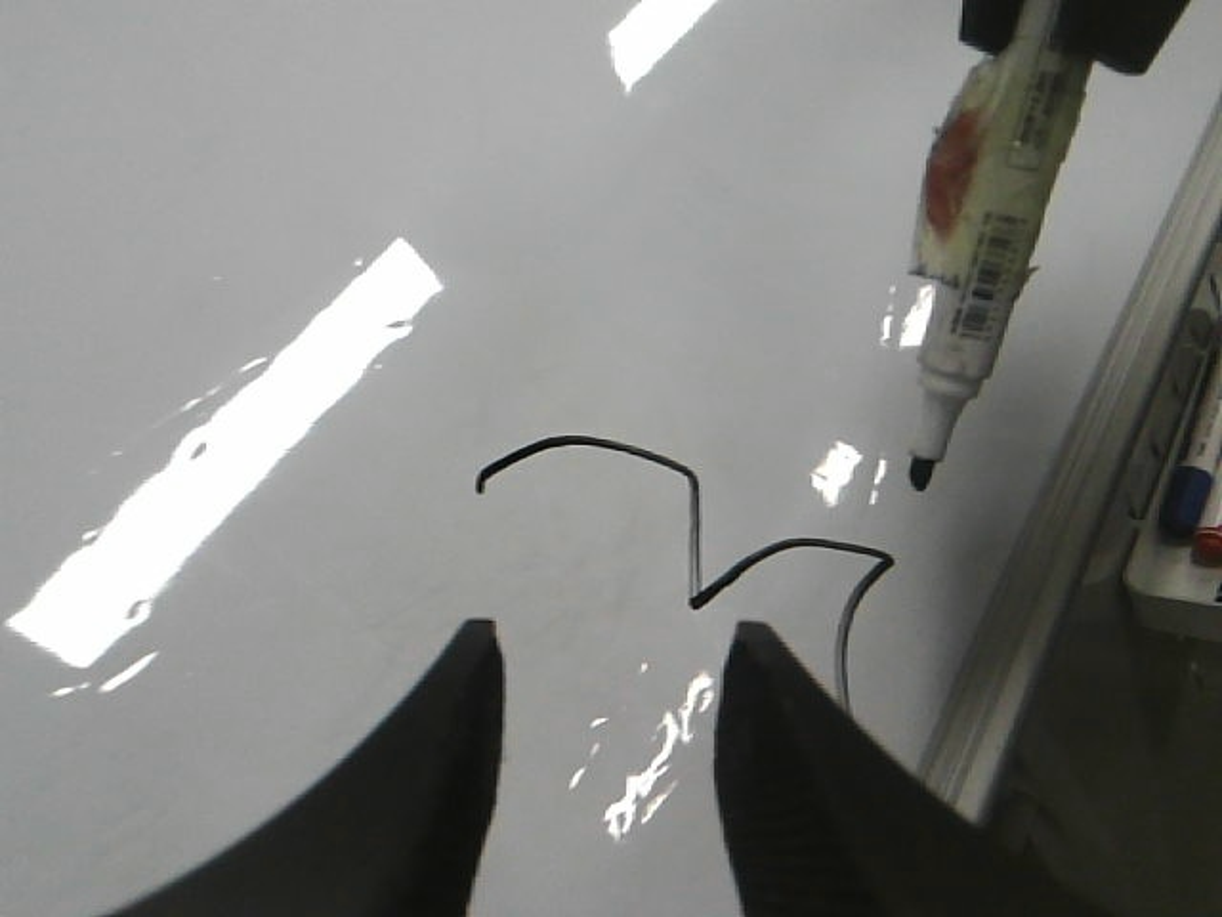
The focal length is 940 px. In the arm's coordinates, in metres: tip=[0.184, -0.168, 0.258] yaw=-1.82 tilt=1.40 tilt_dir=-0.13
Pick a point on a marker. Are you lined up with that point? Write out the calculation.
Marker: pixel (999, 151)
Going straight down, the gripper lands at: (717, 803)
Error right in the image ≈ 0.082 m
Error up in the image ≈ 0.095 m
Image right, in the arm's axes = (cos(yaw), sin(yaw)) = (cos(-1.82), sin(-1.82)) = (-0.247, -0.969)
Image up, in the arm's axes = (-sin(yaw), cos(yaw)) = (0.969, -0.247)
Move = error right * image right + error up * image up = 0.082 * (-0.247, -0.969) + 0.095 * (0.969, -0.247) = (0.072, -0.103) m
New position = tip + move = (0.184, -0.168) + (0.072, -0.103) = (0.256, -0.271) m
Length of the move = sqrt(0.072^2 + (-0.103)^2) = 0.126 m
Lined up (within 0.02 m)? 0.126 >= 0.02, so no
